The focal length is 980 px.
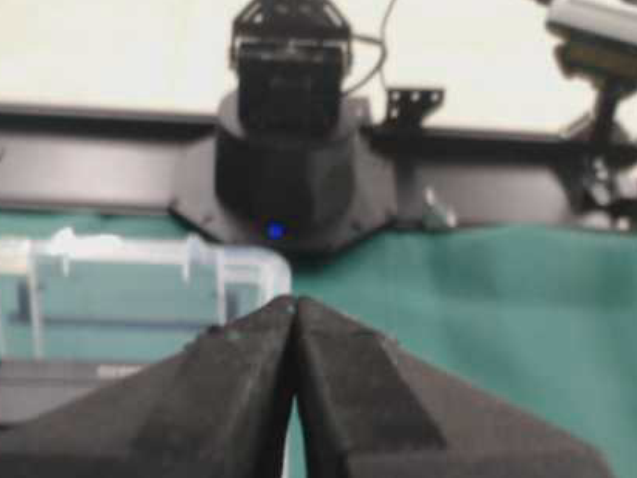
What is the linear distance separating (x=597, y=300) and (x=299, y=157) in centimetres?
26.1

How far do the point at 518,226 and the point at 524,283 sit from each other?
0.06 m

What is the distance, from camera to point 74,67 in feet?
6.89

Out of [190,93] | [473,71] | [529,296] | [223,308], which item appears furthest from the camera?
[473,71]

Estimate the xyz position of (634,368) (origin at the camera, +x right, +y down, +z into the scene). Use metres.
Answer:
(0.232, 0.095, 0.726)

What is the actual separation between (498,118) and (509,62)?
28.6 centimetres

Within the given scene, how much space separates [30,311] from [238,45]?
0.978ft

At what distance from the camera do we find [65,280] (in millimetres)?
559

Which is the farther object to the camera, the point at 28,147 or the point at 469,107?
the point at 469,107

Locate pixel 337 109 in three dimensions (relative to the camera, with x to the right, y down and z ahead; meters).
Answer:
(0.015, -0.102, 0.782)

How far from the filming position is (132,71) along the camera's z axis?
2.10m

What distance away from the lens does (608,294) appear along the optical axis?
0.79 m

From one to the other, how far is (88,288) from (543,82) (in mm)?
1907

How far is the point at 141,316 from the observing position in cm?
57.9

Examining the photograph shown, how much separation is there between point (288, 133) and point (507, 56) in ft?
5.69

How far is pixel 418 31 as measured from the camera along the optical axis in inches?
97.57

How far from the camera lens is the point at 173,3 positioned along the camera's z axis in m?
2.39

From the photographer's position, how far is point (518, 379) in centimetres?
70.7

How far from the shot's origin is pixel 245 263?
556mm

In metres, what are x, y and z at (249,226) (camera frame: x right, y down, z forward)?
(-0.056, -0.010, 0.794)

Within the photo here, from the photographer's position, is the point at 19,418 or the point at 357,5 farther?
the point at 357,5

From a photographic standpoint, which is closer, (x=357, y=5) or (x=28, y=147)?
(x=28, y=147)

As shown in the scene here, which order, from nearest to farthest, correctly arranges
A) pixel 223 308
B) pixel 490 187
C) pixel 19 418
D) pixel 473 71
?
1. pixel 19 418
2. pixel 223 308
3. pixel 490 187
4. pixel 473 71
